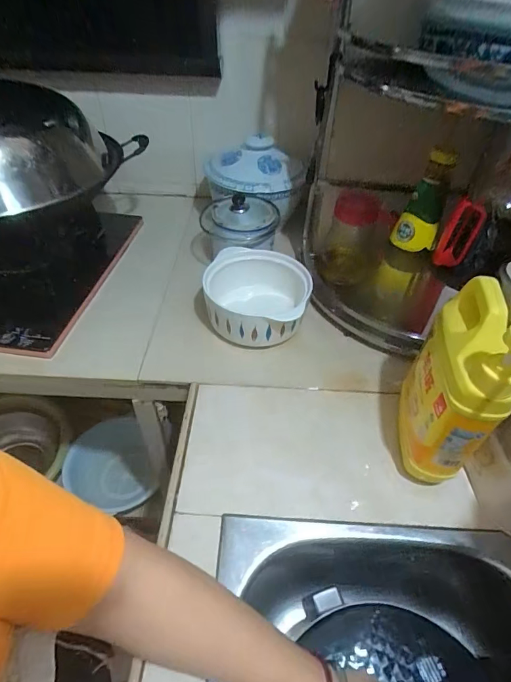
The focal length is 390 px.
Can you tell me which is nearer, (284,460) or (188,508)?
(188,508)

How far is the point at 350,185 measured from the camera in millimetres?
673

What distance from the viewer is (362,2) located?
52.0 centimetres

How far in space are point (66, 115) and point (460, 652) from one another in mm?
868

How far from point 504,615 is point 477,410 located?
0.853 feet

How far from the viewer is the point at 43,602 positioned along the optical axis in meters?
0.236

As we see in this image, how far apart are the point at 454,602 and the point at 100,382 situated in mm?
538

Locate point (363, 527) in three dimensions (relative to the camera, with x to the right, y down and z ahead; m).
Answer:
(0.123, 0.212, 0.445)

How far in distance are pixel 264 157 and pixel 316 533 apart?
662mm

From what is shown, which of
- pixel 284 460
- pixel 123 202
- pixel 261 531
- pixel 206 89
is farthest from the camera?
pixel 123 202

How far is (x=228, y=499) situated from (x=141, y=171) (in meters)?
0.779

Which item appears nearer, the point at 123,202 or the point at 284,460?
the point at 284,460

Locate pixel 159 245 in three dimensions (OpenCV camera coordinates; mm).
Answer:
(-279, -277, 1134)

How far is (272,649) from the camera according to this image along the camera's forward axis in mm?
297

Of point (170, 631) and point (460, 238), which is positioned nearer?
point (170, 631)

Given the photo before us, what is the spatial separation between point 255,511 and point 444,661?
24.5cm

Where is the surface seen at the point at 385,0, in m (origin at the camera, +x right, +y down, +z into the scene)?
(0.185, -0.486, 0.558)

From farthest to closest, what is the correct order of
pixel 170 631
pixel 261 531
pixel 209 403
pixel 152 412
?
pixel 152 412, pixel 209 403, pixel 261 531, pixel 170 631

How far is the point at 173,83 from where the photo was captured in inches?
27.74

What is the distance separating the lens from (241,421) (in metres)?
0.545

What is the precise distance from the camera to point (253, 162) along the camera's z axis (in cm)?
73.6

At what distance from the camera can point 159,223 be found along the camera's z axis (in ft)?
3.501

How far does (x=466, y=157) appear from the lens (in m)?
0.483
